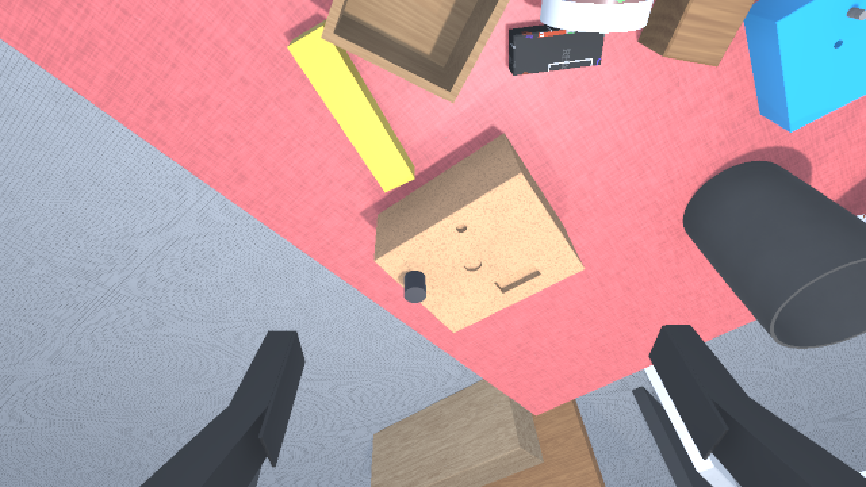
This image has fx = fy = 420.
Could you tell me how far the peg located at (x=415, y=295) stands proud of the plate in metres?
roughly 0.020 meters
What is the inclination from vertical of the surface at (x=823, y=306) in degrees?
roughly 0 deg
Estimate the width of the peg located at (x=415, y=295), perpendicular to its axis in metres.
roughly 0.019 meters
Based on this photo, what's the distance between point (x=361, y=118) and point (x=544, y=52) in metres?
roughly 0.141 meters
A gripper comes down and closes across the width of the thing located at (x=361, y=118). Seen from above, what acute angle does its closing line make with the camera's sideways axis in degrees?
roughly 22 deg
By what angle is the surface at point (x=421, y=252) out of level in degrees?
roughly 0 deg
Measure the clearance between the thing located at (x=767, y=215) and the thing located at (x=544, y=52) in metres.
roughly 0.178 meters
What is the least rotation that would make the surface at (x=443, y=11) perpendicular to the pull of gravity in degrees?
roughly 0 deg
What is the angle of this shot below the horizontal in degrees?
roughly 51 deg
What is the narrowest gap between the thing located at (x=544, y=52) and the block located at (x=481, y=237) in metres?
roughly 0.053 meters
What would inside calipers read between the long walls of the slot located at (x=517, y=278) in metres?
roughly 0.017 meters
